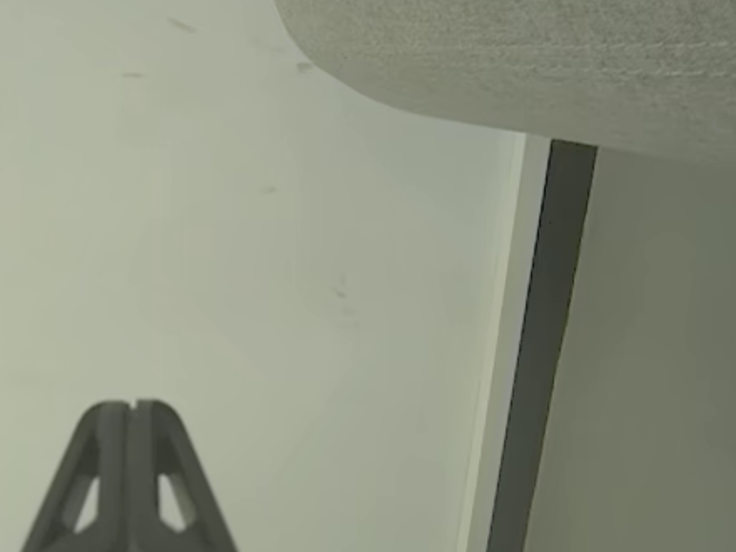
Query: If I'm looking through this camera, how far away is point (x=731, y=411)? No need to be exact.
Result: 0.64 m.
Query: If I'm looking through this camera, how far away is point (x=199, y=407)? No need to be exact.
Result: 0.69 m.
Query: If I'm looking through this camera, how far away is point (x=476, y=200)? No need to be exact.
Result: 0.71 m.
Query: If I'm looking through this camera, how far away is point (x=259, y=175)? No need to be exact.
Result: 0.65 m.
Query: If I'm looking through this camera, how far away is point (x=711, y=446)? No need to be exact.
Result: 0.66 m.
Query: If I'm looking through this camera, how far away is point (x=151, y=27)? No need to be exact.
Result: 0.59 m.
